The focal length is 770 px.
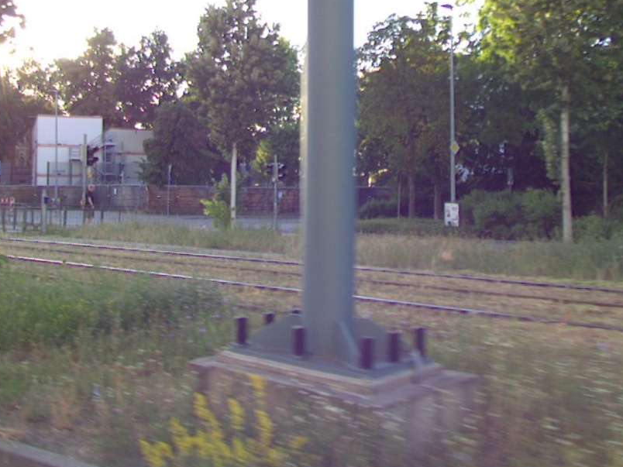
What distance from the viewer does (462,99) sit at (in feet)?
113

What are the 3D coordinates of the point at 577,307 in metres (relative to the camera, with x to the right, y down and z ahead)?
(3.03, 0.80, 9.13)

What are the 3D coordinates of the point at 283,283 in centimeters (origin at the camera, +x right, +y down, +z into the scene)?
(-41, 69, 1111)

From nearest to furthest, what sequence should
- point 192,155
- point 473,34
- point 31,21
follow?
point 31,21 < point 473,34 < point 192,155

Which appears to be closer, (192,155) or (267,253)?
(267,253)

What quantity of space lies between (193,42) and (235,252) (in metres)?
7.30

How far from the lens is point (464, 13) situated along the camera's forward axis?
3606 centimetres

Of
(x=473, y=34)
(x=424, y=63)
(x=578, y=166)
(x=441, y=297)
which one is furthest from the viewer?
(x=578, y=166)

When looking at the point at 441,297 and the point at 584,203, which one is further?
the point at 584,203

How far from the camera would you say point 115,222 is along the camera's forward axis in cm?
2476

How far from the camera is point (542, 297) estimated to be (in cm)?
976

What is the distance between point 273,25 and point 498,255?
10.3 meters

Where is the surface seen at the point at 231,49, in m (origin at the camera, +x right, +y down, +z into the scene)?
(-2.22, -4.97, 21.06)

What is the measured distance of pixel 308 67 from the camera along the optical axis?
450 centimetres

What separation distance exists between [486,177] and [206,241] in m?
34.2

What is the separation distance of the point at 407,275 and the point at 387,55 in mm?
22645

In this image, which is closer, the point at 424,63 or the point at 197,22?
the point at 197,22

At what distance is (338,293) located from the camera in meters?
10.0

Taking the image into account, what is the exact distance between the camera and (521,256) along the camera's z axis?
15274 millimetres

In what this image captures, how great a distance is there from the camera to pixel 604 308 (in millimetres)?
8953

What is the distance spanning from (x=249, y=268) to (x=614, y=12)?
8.44 metres

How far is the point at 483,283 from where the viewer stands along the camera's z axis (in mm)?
11460

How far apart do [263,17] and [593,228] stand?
1122 centimetres
